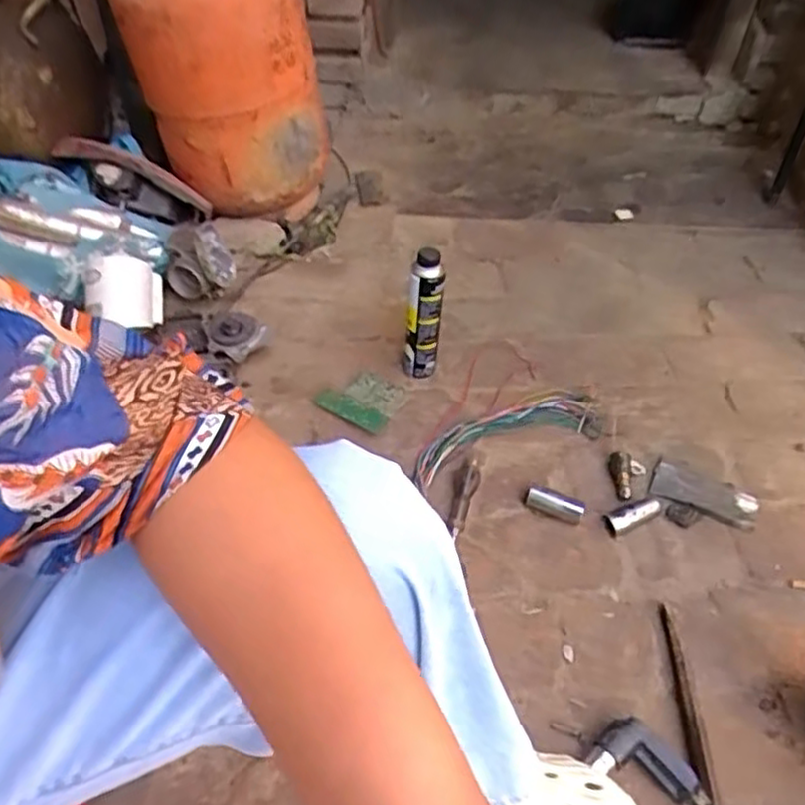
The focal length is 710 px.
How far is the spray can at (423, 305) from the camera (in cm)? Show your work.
Edge pixels: (431, 246), (417, 378)
True span ~ 19.9 cm
Span in pixels = sqrt((431 - 417)**2 + (378 - 246)**2) = 133 px
Depth = focal length * true span / span in pixels = 710 * 19.9 / 133 = 106.2 cm
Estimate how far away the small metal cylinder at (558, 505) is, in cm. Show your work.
Edge pixels: (524, 493), (583, 516)
True span ~ 8.4 cm
Span in pixels = sqrt((583 - 524)**2 + (516 - 493)**2) = 63 px
Depth = focal length * true span / span in pixels = 710 * 8.4 / 63 = 94.7 cm
